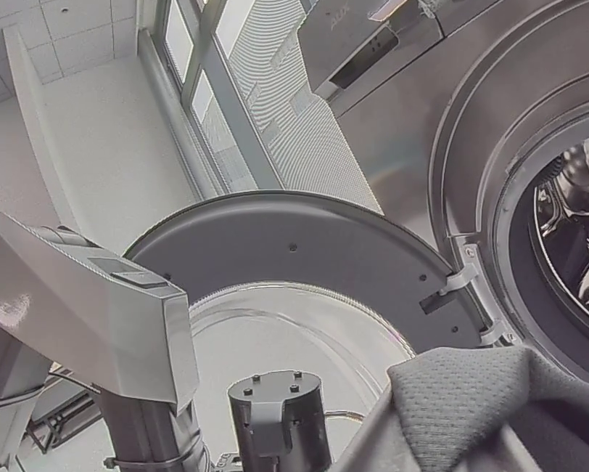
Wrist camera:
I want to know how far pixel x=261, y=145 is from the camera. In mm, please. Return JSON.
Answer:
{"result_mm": 2750}
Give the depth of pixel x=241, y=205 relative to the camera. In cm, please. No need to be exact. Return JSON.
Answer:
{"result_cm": 37}
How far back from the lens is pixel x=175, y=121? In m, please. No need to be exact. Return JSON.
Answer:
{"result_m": 3.74}
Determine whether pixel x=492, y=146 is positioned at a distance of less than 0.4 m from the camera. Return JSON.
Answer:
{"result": true}
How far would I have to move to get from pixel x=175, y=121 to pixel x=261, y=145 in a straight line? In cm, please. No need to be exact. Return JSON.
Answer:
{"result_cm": 146}
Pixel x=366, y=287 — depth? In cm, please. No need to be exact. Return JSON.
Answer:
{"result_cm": 36}
